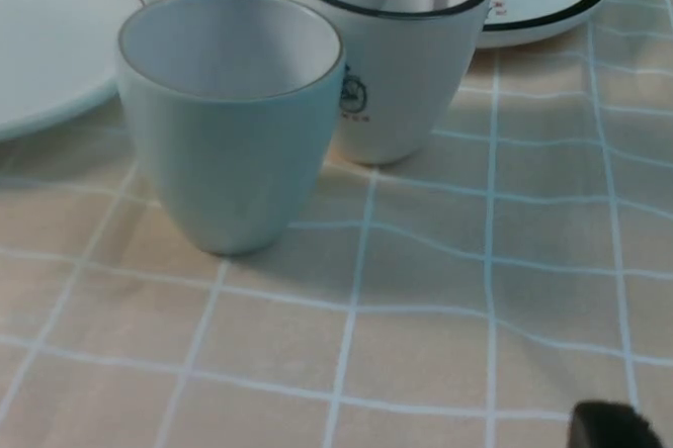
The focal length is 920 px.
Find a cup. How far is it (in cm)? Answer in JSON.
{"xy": [228, 53], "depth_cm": 33.1}
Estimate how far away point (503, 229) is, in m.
0.36
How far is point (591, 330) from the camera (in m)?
0.32
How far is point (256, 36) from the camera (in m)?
0.33
